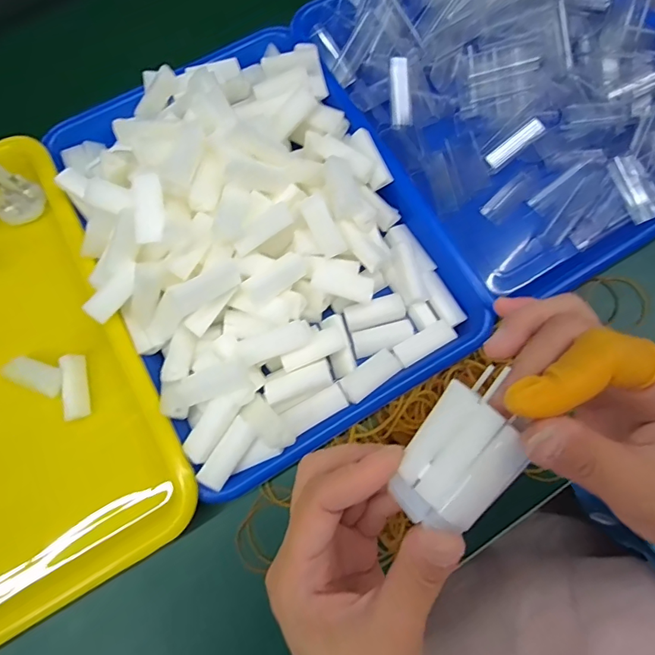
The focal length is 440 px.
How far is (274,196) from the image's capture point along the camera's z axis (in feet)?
1.05

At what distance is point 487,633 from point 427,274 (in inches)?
8.98

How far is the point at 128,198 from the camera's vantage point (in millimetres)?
292

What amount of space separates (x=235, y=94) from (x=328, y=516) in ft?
1.07

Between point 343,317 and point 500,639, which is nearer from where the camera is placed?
point 500,639

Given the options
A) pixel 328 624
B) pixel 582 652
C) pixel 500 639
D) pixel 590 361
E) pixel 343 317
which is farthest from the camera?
pixel 343 317

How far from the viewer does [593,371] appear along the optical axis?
0.538 feet

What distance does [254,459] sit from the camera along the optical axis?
30.6 cm

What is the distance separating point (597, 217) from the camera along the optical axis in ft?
1.11

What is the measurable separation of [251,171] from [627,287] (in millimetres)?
308

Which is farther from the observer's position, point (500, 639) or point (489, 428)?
point (500, 639)

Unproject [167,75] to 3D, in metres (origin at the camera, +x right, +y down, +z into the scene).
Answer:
(-0.128, -0.204, 0.341)

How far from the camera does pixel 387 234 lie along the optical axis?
348 mm

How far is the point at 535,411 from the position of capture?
0.553ft

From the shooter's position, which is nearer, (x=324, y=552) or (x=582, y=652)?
(x=324, y=552)

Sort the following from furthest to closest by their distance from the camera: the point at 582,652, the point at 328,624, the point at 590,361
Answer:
the point at 582,652, the point at 328,624, the point at 590,361

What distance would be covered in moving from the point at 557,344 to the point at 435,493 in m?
0.08

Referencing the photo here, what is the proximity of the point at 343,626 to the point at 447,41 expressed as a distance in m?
0.42

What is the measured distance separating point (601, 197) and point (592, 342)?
0.23 meters

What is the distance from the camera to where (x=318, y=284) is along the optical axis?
321mm

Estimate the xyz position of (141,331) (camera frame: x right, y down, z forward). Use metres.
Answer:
(-0.131, 0.001, 0.322)

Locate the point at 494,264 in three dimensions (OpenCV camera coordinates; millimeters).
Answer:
(137, -53, 351)

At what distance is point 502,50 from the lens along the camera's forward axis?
0.34m
